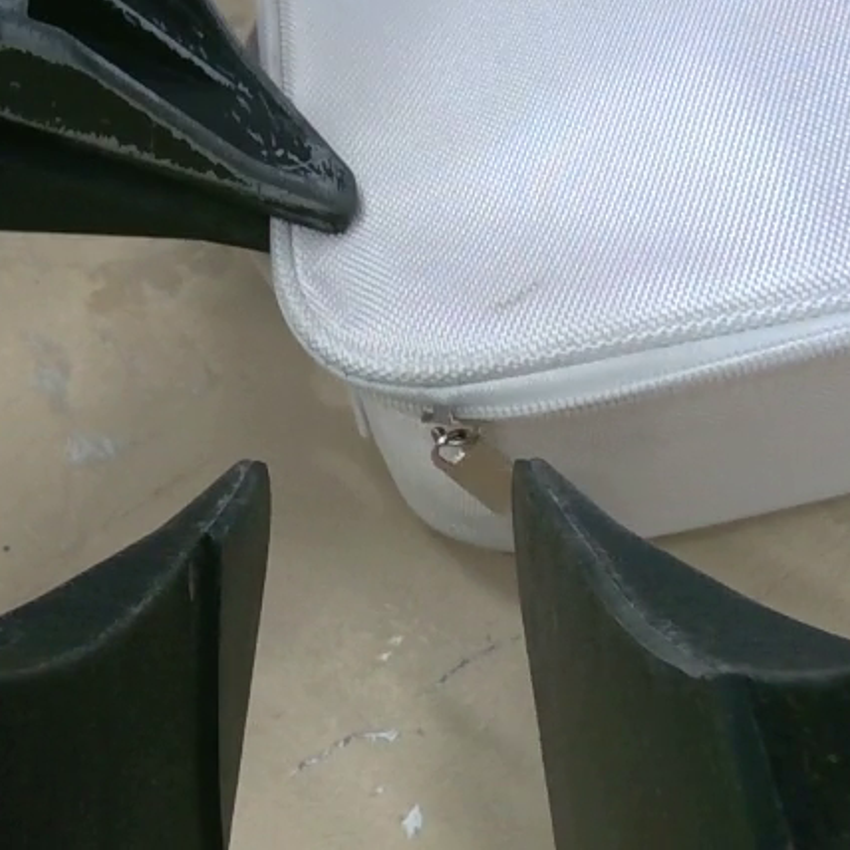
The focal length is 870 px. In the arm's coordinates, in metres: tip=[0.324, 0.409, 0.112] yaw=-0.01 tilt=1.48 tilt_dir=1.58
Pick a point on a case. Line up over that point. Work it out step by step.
Case: at (783, 145)
Where the gripper would land: (464, 647)
Offset right in the image: about 0.082 m
Offset up in the image: about 0.070 m
Image right, in the arm's axes = (cos(yaw), sin(yaw)) = (cos(-0.01), sin(-0.01)) = (1.000, -0.010)
Image up, in the arm's axes = (-sin(yaw), cos(yaw)) = (0.010, 1.000)
Move = offset right * image right + offset up * image up = 0.082 * (1.000, -0.010) + 0.070 * (0.010, 1.000) = (0.083, 0.069) m
Goal = tip + move = (0.324, 0.409) + (0.083, 0.069) = (0.407, 0.478) m
Distance to move = sqrt(0.083^2 + 0.069^2) = 0.108 m
Lined up before moving (within 0.02 m)? 0.108 >= 0.02, so no
